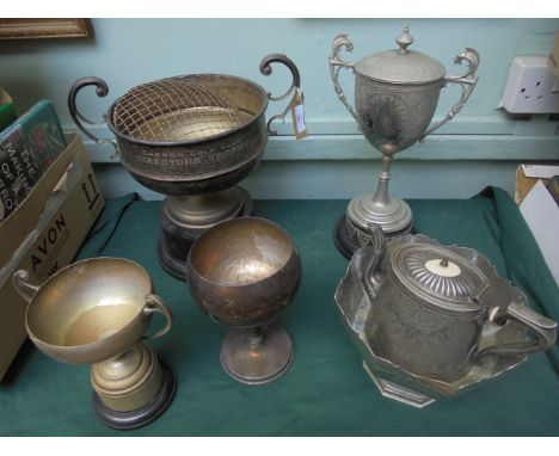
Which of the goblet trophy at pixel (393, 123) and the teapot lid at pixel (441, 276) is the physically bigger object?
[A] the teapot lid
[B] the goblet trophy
B
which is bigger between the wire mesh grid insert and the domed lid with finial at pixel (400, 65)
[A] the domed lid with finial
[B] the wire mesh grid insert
B
